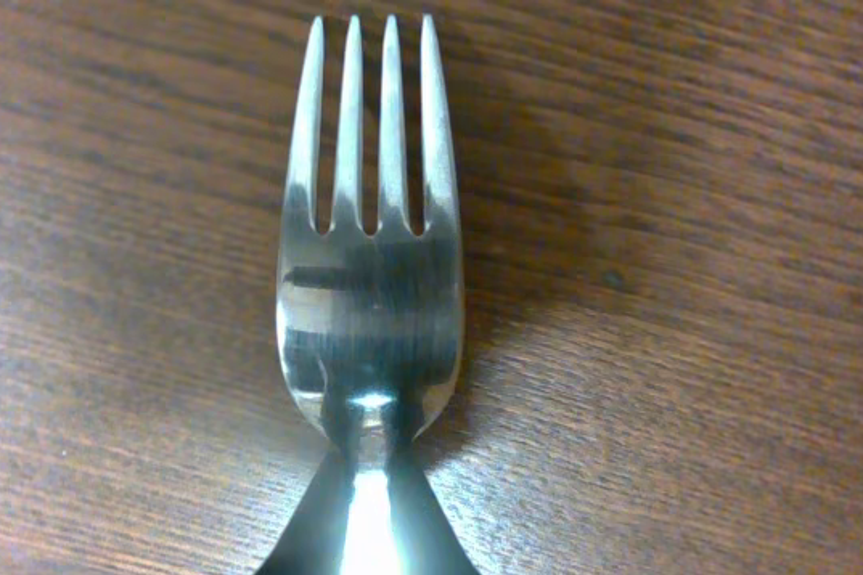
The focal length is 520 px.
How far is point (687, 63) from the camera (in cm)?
8.0
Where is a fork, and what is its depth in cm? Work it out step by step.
Position in the image: (368, 307)
Edges: (277, 297), (462, 297)
Size in pixels = 462 - 277 = 185 px
True size: about 2.8 cm
Distance from the camera = focal length * true size / size in pixels = 520 * 2.8 / 185 = 7.9 cm
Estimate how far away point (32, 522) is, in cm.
10.1
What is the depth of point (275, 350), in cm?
9.2
